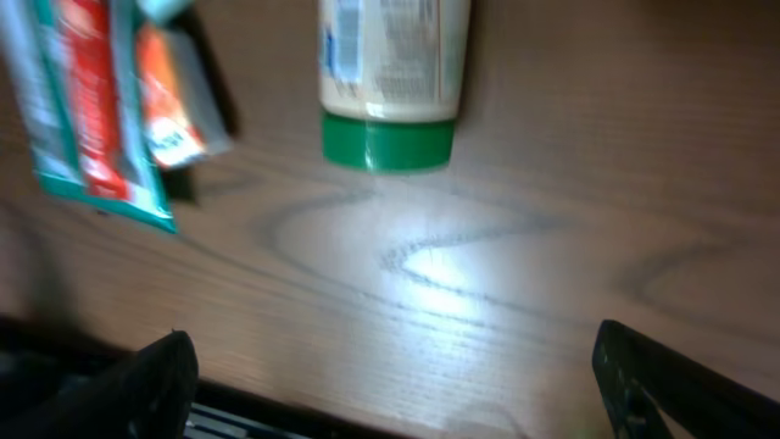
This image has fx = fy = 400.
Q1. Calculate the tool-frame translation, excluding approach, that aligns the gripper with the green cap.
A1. 0.8 cm left, 2.7 cm up

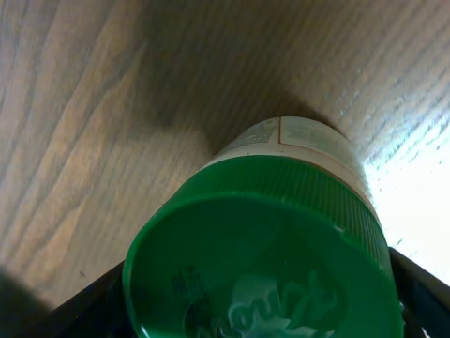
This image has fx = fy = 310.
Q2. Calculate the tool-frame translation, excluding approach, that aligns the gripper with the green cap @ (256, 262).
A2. 0.0 cm right, 2.6 cm up

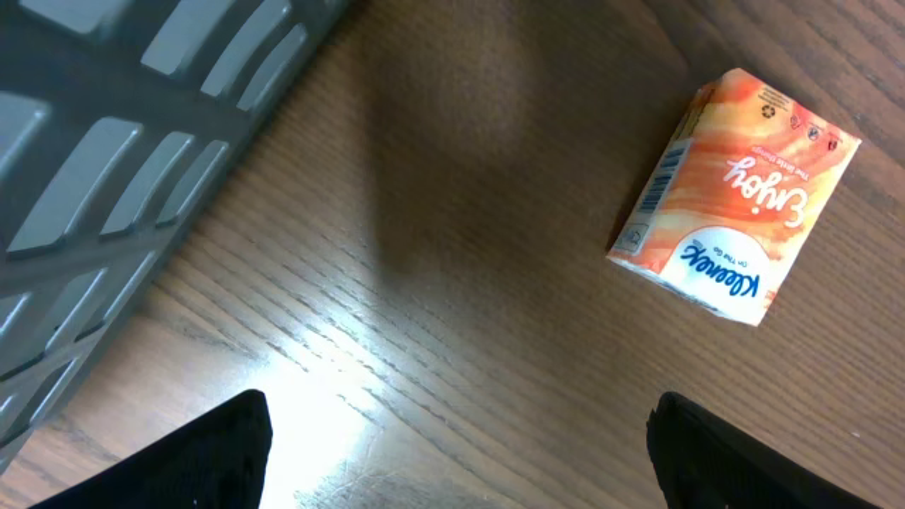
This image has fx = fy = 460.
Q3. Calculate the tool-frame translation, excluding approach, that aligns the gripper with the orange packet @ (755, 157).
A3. 10.1 cm right, 3.4 cm up

